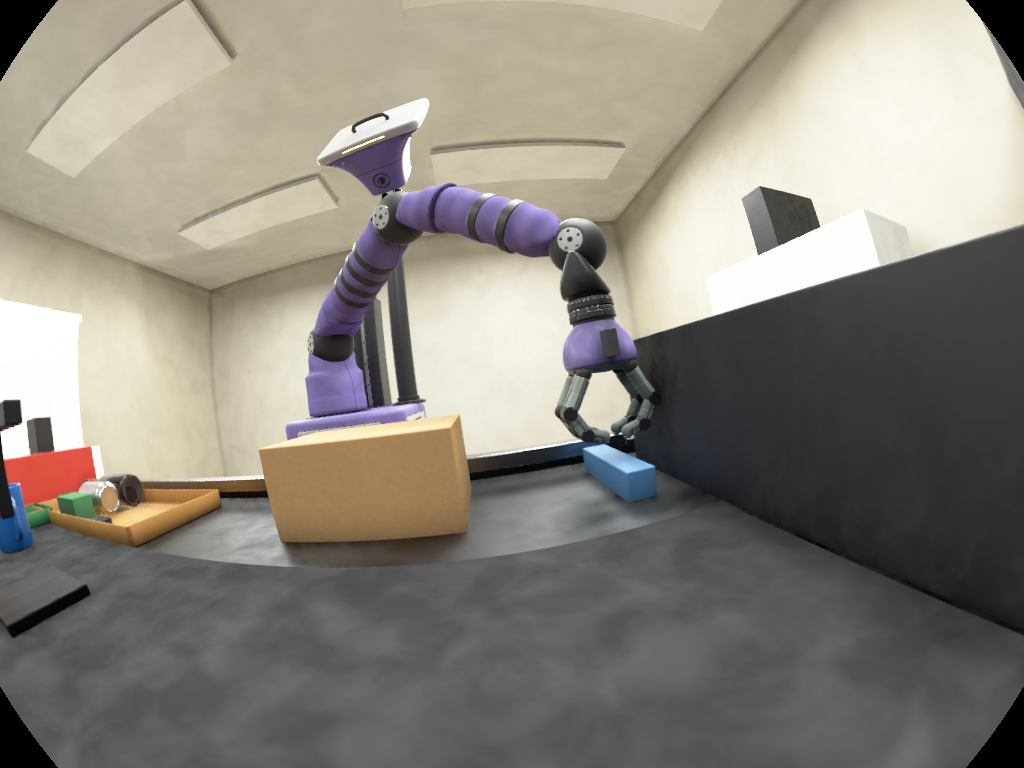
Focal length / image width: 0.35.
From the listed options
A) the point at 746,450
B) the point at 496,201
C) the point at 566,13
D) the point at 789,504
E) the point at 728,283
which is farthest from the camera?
the point at 728,283

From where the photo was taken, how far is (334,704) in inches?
4.12

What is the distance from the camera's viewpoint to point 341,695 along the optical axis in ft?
0.367

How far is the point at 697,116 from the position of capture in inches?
83.64

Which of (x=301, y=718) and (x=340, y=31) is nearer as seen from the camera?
(x=301, y=718)

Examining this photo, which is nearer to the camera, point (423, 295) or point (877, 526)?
point (877, 526)

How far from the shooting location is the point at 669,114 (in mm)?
2147

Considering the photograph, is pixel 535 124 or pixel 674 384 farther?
pixel 535 124

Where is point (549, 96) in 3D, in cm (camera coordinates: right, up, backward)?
(26.9, 206.1, -198.3)

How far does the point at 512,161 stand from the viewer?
273.7 centimetres

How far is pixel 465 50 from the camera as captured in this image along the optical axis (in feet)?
4.806

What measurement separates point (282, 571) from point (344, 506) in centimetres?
9.9

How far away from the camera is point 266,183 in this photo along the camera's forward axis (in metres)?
2.247

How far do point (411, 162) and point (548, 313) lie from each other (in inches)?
94.89

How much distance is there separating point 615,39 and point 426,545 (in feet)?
8.567

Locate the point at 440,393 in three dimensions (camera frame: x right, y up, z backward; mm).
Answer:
(-852, -113, -4213)

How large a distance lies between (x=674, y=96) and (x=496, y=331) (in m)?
3.170

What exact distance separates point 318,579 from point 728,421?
0.381m

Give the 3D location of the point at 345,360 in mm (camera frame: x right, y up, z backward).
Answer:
(-388, 55, -774)

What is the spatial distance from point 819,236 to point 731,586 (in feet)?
5.165

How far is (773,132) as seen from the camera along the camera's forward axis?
1496 mm

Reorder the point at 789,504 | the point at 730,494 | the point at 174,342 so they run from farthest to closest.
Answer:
the point at 174,342
the point at 730,494
the point at 789,504

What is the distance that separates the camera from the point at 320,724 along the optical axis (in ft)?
0.295
